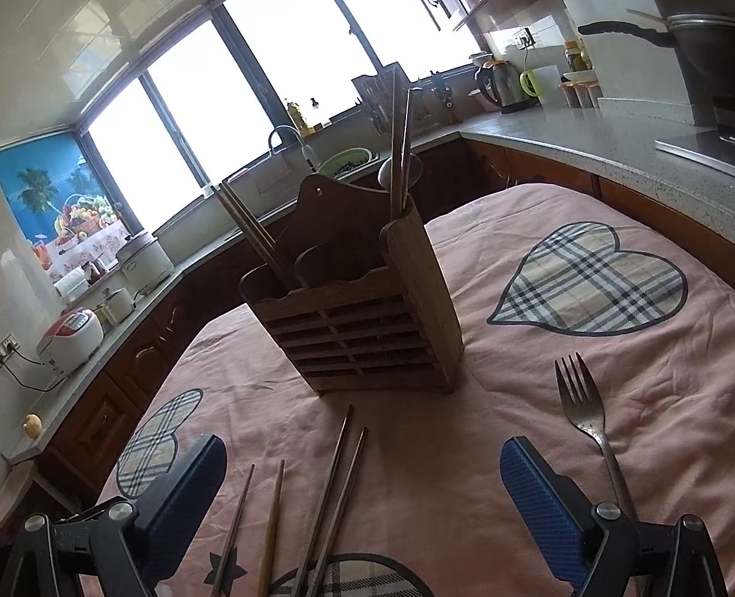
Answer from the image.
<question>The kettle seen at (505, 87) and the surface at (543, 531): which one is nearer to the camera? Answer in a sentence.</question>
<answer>The nearer to the camera, of the kettle seen at (505, 87) and the surface at (543, 531), is the surface at (543, 531).</answer>
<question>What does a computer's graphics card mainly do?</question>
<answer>It processes and renders the images shown on the screen.</answer>
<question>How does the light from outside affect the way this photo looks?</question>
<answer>The windows are overexposed to white, while the side of the wooden holder facing the camera looks dark.</answer>
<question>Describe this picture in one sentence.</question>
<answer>In a kitchen, two gripper fingers reach over a table with a pink cloth with plaid hearts, where a wooden utensil holder stands near some loose chopsticks and a fork.</answer>
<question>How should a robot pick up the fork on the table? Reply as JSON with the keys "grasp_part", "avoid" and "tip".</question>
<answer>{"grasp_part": "handle", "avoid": "the tines", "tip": "Close gently from both sides and lift straight up so the cloth isn't pinched."}</answer>
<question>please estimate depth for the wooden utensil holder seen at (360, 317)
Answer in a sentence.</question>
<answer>Along the camera's viewing axis, the wooden utensil holder seen at (360, 317) is 0.236 m out.</answer>
